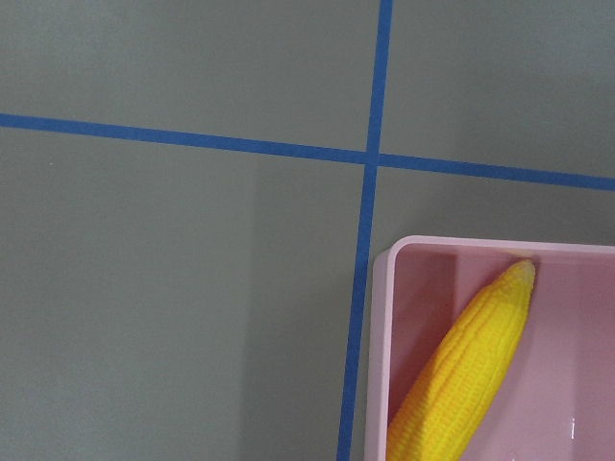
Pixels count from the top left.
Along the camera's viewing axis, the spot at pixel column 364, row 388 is 345mm out.
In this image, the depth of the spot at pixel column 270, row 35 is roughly 351mm.
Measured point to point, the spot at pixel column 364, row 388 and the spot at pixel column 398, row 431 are 46mm apart.
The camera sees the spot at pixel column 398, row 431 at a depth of 305mm.
